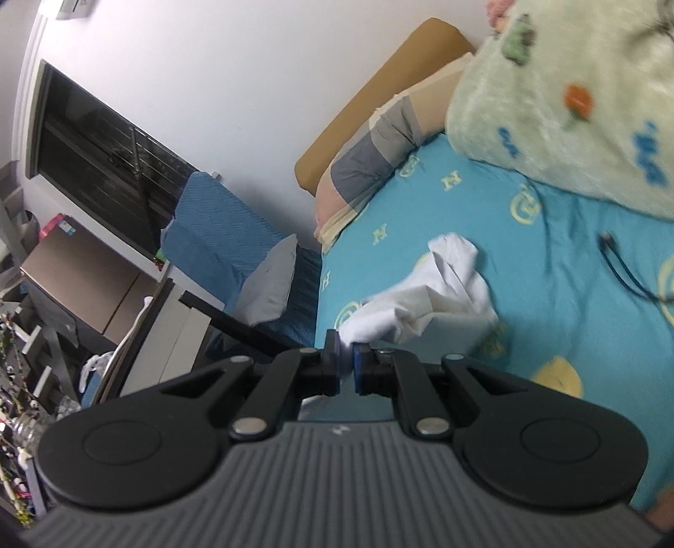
Question: The spot at (283, 385) — depth, in millimetres? Digits only.
Answer: 75

Question: Give a pixel on the blue-covered chair, and its distance along the optical axis in millimetres.
Answer: (236, 249), 1345 millimeters

Question: Give me the direct distance from the spot at (520, 441) to the spot at (217, 61). Give it in millimetres. Digits only.
Answer: 1367

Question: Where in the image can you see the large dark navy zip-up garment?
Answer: Not found

Question: Any sheet in view?
Answer: Yes

